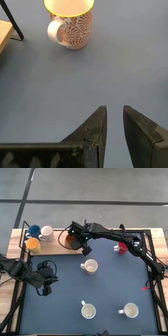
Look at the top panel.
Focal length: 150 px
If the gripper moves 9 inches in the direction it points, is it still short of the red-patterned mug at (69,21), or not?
nope
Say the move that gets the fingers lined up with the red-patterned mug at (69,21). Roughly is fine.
left by 3 inches, then up by 3 inches
